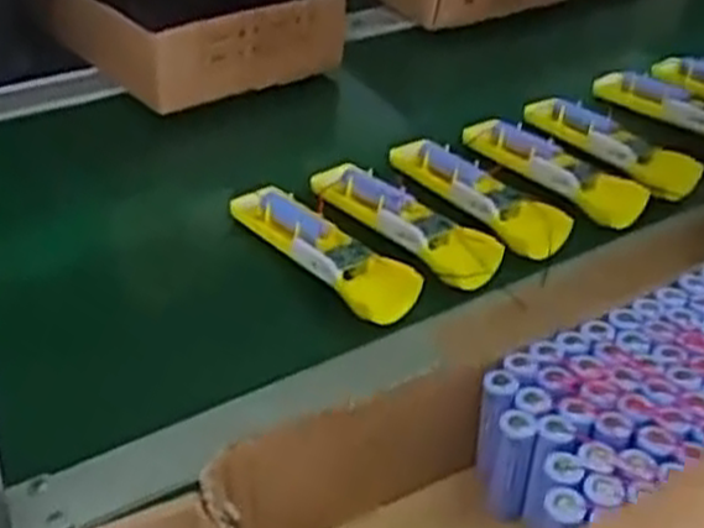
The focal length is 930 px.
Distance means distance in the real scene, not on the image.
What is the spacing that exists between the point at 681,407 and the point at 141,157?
1.648 ft

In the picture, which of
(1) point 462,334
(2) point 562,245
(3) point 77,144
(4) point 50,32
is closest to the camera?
(1) point 462,334

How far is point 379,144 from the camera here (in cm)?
107.3

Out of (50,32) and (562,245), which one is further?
(50,32)

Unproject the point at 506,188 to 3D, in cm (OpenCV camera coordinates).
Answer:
(11.5, -5.6, 70.2)

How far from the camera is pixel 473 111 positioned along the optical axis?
3.234ft

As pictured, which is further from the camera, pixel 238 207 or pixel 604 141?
pixel 604 141

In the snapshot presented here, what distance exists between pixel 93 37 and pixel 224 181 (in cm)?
17.1

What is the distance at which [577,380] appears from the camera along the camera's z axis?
48.2 cm

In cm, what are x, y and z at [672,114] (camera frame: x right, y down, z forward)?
(27.7, -13.0, 82.4)

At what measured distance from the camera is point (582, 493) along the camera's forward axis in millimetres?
430

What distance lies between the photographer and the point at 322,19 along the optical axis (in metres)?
0.818

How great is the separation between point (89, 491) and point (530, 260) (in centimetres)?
34.2

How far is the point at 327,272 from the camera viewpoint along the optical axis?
0.616 metres

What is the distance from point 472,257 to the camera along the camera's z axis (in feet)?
2.095

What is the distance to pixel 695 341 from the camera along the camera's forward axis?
0.512 m

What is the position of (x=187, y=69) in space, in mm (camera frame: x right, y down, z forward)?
(-135, -160, 759)

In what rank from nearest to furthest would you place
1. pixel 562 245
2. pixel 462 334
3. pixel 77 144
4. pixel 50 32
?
pixel 462 334 < pixel 562 245 < pixel 77 144 < pixel 50 32

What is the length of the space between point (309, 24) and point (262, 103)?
0.085m

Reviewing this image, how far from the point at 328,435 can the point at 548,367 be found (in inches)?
5.10

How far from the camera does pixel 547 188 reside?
2.382 feet

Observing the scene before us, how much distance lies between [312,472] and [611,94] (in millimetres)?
547

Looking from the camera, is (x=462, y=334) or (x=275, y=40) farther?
(x=275, y=40)
